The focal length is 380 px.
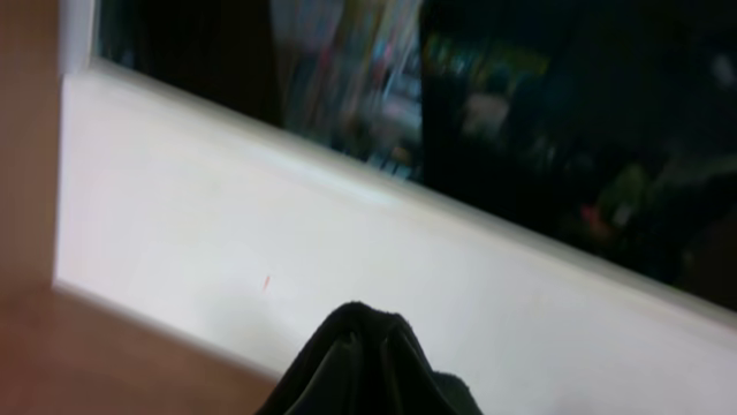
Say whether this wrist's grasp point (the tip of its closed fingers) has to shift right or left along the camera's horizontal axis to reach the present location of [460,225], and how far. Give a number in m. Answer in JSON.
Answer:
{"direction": "right", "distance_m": 0.120}

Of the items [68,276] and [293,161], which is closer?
[293,161]

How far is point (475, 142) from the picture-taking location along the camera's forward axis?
19.77 inches

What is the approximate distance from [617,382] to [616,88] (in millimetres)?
410

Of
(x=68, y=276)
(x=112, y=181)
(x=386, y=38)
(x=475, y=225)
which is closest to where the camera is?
(x=386, y=38)

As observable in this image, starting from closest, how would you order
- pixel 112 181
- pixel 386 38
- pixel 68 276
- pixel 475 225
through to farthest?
pixel 386 38 → pixel 475 225 → pixel 112 181 → pixel 68 276

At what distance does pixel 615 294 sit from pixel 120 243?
2.399ft

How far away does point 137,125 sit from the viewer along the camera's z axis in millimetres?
516

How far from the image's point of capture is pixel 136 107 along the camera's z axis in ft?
1.67

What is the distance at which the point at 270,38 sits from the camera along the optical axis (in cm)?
49.1

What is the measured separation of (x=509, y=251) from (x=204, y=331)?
49.9 cm

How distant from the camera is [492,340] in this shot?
1.782ft

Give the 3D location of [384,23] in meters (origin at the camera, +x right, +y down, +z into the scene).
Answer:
(0.015, -0.232, 0.468)

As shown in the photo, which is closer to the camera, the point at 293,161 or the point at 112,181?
the point at 293,161

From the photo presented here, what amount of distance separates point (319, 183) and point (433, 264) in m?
0.19

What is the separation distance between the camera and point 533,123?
0.48 metres

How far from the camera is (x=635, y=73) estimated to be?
0.45 metres

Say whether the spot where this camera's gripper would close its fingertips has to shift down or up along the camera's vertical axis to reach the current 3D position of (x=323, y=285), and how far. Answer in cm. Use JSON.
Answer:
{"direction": "down", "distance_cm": 8.0}

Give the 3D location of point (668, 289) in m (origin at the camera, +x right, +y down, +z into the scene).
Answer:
(0.418, 0.115, 0.521)

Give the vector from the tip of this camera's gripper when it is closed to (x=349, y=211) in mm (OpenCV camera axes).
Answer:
(-29, -29, 417)

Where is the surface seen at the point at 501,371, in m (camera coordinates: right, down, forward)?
(0.195, 0.245, 0.558)

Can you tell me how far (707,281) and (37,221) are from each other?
0.97 meters

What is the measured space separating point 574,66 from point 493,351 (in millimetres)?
402

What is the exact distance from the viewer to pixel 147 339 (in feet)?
1.96

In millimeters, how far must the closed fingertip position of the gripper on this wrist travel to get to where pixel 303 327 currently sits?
524

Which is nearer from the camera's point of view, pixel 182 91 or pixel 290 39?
pixel 290 39

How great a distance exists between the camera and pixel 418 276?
0.53 metres
